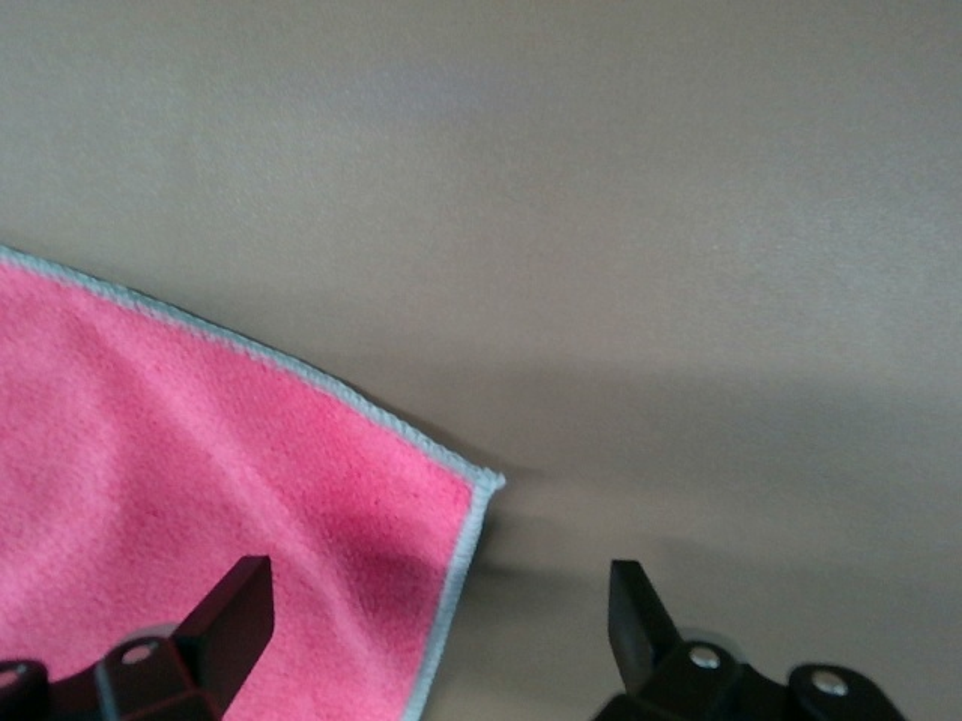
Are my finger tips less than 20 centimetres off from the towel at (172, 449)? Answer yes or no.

yes

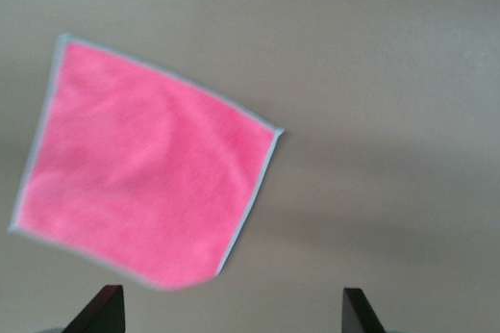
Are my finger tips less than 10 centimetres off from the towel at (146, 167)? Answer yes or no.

no

